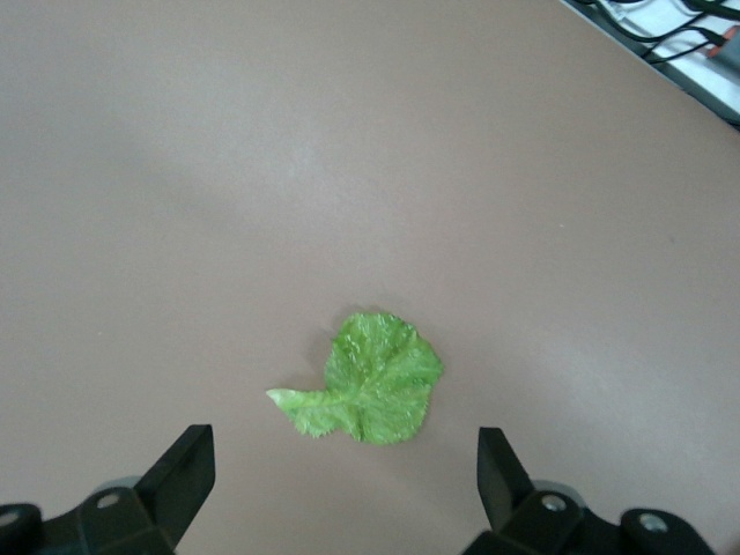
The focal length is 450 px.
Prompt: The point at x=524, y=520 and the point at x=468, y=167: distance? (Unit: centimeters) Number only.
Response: 37.8

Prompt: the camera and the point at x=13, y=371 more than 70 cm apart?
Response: No.

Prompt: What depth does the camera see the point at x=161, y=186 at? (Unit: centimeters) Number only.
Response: 44.4

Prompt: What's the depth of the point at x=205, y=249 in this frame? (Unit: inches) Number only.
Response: 17.5

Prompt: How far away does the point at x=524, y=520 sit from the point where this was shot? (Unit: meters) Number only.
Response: 0.098

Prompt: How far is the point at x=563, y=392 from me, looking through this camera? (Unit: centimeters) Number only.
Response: 43.8

